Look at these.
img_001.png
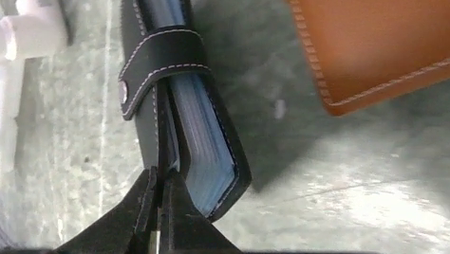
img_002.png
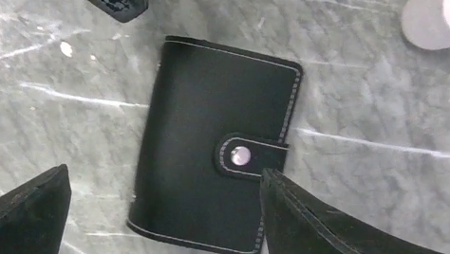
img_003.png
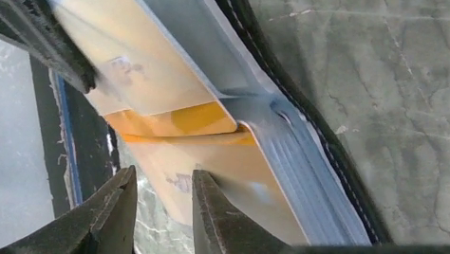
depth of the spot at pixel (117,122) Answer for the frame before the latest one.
22.8 cm
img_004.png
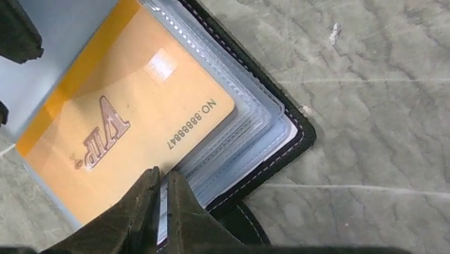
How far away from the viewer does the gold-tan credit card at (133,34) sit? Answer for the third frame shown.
10.7 cm
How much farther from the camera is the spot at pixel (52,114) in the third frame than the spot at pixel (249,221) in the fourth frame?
16.6 cm
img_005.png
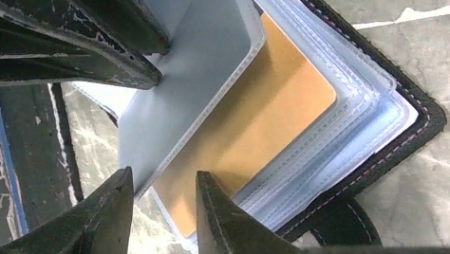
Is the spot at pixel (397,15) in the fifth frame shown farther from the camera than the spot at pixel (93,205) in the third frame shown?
yes
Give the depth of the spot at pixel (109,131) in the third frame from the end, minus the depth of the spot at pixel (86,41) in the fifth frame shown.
15.8 cm
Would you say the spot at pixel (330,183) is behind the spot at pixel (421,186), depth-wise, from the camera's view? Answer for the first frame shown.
yes
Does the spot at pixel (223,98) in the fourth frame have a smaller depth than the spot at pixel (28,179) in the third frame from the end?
yes
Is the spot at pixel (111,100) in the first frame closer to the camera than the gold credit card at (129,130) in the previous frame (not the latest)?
no
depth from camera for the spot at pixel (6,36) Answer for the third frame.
14.3 cm
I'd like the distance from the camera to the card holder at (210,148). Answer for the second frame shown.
20.9 cm
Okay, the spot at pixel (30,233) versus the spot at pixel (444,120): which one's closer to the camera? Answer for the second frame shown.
the spot at pixel (30,233)
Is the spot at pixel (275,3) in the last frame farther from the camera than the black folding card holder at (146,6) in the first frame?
no
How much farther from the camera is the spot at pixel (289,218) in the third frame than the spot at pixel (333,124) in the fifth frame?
2.2 cm
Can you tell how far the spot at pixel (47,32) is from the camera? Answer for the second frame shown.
21.8 cm
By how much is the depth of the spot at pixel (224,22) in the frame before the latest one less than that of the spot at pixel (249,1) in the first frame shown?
3.0 cm
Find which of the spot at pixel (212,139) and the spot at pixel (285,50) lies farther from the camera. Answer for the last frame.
the spot at pixel (212,139)
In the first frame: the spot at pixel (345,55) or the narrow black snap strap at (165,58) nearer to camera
the spot at pixel (345,55)
